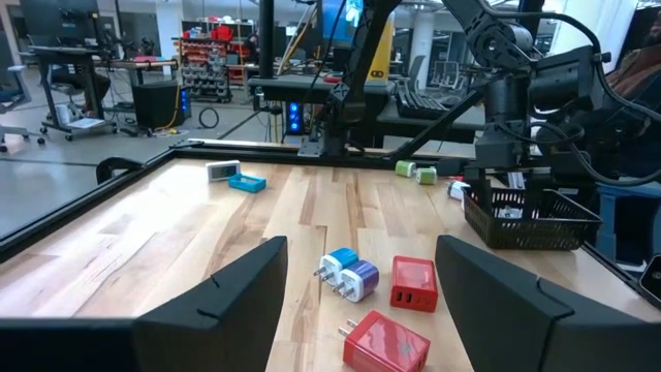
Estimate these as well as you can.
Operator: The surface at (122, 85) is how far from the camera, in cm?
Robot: Roughly 380 centimetres from the viewpoint.
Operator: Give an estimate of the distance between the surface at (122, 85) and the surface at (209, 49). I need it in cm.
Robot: Roughly 107 centimetres.
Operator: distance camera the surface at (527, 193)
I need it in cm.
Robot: The surface at (527, 193) sits about 45 centimetres away.
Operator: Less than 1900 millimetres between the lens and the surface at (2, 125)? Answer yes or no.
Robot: no
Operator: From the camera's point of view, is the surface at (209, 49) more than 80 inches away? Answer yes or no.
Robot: yes
